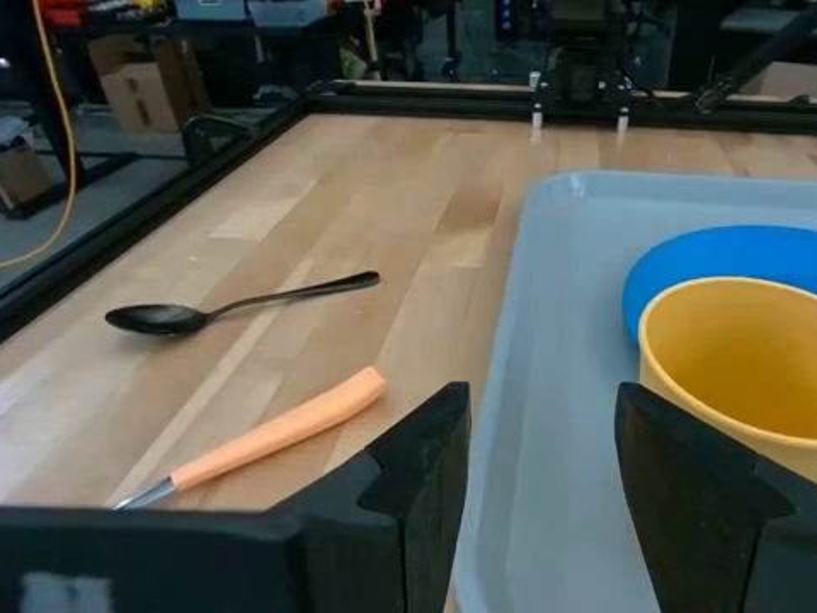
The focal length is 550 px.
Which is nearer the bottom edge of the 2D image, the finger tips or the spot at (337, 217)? The finger tips.
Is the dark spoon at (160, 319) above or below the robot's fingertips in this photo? Above.
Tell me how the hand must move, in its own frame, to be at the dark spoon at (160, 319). 21.5 centimeters left; 6.4 centimeters down; 21.7 centimeters forward.
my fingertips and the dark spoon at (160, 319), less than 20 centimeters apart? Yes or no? No.
